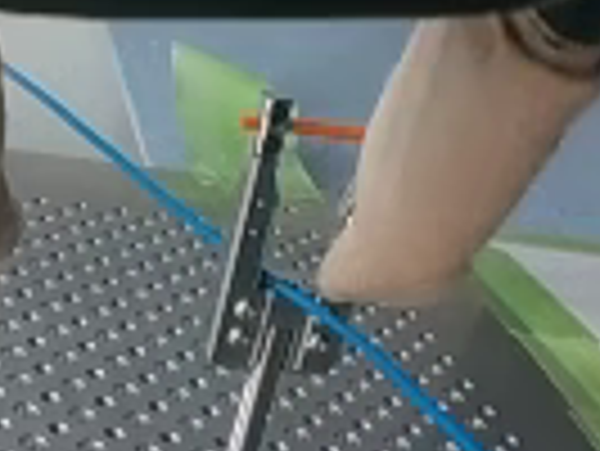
How far does the camera sit from point (x=295, y=430)?
(A) 0.849 m (B) 0.303 m (C) 0.507 m (D) 1.421 m
C
Would you say the thin post seen at (x=250, y=232) sits under 0.2 m away from the camera?
(A) Yes (B) No
B
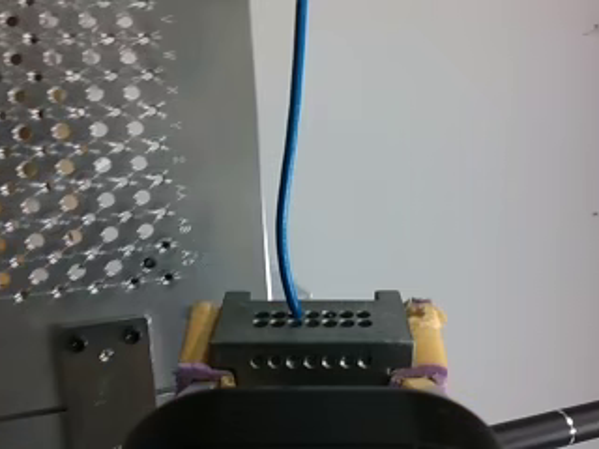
How far does the camera sit from point (x=60, y=38)?
(A) 0.589 m (B) 0.318 m
B
Would you say point (x=551, y=232) sits under 0.75 m away from the camera?
(A) No (B) Yes
B
